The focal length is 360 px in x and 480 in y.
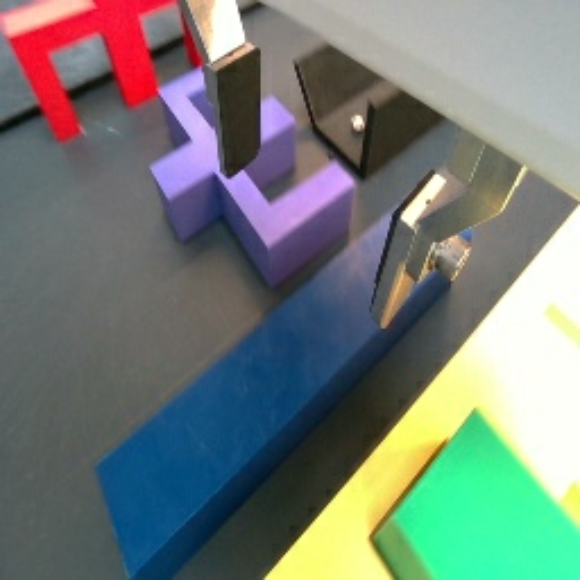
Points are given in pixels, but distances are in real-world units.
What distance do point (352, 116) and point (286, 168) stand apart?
2.75 inches

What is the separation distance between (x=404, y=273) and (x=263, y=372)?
0.228 feet

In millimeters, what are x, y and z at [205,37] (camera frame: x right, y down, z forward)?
(-28, -69, 127)

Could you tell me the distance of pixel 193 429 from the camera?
0.149m

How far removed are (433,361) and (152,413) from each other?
0.514ft

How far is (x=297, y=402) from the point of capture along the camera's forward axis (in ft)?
0.501

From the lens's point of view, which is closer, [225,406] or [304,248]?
[225,406]

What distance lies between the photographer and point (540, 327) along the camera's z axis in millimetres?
146

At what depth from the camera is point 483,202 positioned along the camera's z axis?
9.6 cm

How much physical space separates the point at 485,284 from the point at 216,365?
0.561ft

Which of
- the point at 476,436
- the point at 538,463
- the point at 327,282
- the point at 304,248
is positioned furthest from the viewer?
the point at 304,248

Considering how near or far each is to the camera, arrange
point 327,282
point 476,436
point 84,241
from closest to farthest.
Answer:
point 476,436
point 327,282
point 84,241

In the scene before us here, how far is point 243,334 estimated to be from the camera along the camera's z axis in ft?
0.693

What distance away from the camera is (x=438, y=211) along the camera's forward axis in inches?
4.20

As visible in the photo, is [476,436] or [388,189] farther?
[388,189]

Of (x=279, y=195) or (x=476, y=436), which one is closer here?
(x=476, y=436)

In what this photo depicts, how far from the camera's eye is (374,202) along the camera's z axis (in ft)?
0.842

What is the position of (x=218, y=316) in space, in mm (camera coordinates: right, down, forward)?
(-39, 11, 218)

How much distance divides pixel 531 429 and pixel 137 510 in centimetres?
14.9

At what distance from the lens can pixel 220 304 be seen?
221 millimetres

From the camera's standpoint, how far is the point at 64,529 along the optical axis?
167mm

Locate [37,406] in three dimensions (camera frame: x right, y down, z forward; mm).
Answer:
(-136, 48, 195)

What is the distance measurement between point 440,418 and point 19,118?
0.380m
